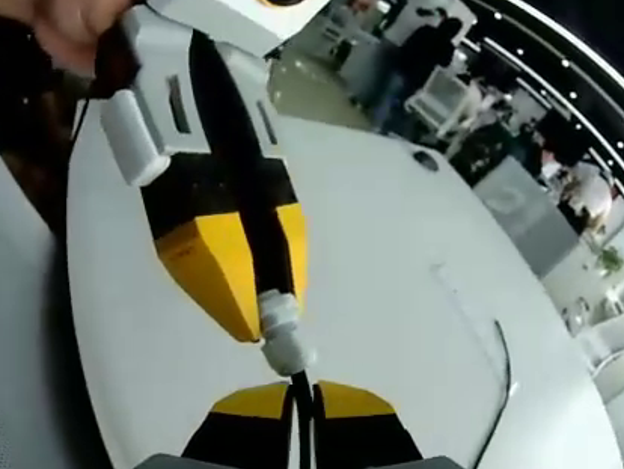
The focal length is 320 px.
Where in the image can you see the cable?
[300,413]

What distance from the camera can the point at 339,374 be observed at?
340mm

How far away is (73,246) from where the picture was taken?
0.897 feet

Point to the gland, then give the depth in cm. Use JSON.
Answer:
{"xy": [285, 327], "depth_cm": 11.2}

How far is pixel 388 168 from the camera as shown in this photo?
790 mm

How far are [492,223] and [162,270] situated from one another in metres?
1.017

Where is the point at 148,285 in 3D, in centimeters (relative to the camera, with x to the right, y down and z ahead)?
(-16.9, 5.4, 29.8)

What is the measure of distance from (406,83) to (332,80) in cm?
121.9

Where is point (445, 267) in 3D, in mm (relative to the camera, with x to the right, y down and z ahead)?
(273, 68, 609)

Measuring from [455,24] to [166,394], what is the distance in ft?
11.511

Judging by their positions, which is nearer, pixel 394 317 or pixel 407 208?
pixel 394 317

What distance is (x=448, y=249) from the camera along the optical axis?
670 mm

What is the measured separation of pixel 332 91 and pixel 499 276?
3305 millimetres

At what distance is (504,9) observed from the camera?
9.828ft

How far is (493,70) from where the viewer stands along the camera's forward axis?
9.076 feet

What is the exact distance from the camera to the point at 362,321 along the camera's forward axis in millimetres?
411

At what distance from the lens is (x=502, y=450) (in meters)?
0.359

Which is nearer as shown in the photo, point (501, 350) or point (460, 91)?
point (501, 350)

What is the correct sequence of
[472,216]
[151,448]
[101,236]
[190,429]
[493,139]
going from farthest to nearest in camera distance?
1. [493,139]
2. [472,216]
3. [101,236]
4. [190,429]
5. [151,448]
